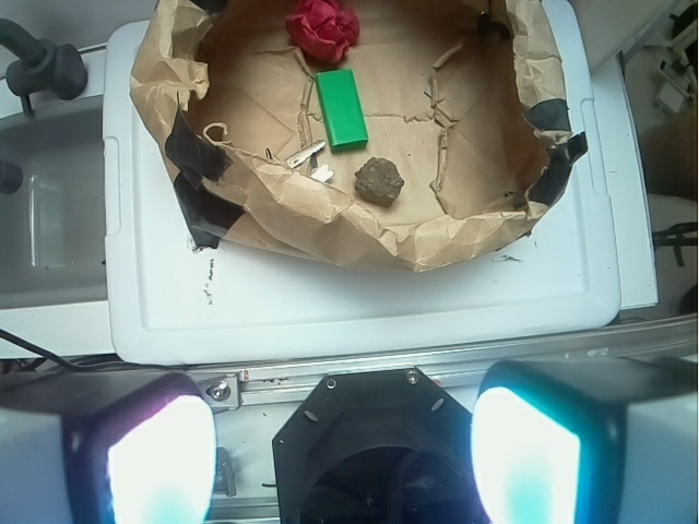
The range from the camera to the surface at 389,110 is 285 millimetres.
The photo places the surface at 315,116 at a depth of 285 millimetres.
The estimated depth of the white counter near 360,300 from the camera is 293 millimetres.
Between the white counter near 360,300 and the surface at 472,69, the distance is 207 millimetres.
From where the picture was taken, the surface at 330,149 is about 281 millimetres away.
